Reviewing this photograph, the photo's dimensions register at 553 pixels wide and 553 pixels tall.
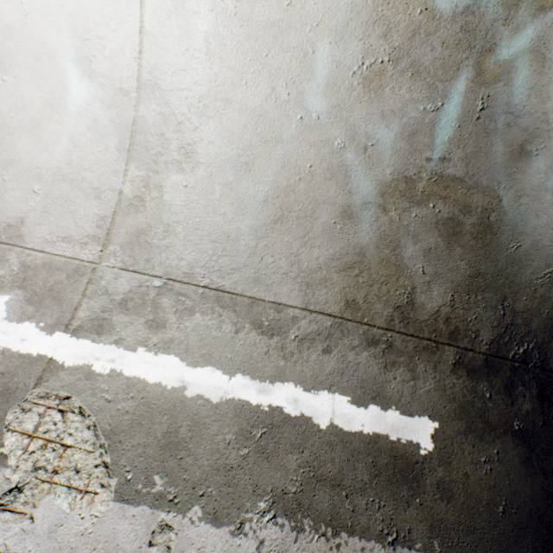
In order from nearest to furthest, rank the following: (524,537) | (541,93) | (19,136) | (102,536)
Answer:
1. (102,536)
2. (524,537)
3. (541,93)
4. (19,136)

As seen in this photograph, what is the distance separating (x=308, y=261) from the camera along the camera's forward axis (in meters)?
1.55

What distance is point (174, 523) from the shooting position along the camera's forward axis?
112cm

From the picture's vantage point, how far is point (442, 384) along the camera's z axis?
1.45 meters

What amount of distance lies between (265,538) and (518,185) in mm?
2152

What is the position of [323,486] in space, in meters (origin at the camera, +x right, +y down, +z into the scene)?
(0.21, 0.92, 1.21)

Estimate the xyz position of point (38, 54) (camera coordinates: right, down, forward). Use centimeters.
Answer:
(-135, -126, 156)

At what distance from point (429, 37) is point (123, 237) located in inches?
74.9

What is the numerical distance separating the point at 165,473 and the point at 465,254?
1883 millimetres

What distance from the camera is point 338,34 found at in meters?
1.40

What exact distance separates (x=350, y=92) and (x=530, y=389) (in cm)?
187

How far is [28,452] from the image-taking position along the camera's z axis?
3.91 feet

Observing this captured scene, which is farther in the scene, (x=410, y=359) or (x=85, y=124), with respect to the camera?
(x=85, y=124)

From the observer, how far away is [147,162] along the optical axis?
5.26ft

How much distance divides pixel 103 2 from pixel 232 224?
134 centimetres

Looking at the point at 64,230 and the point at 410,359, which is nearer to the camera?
the point at 410,359

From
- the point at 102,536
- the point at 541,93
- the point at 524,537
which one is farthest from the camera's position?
the point at 541,93

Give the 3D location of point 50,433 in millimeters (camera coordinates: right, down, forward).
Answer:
(-1003, 696, 1228)

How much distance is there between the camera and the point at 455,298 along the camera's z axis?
5.15 feet

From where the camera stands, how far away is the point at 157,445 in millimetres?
1232

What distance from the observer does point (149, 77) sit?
60.8 inches

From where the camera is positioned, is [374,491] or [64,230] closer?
[374,491]

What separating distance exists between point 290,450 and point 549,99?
7.19ft
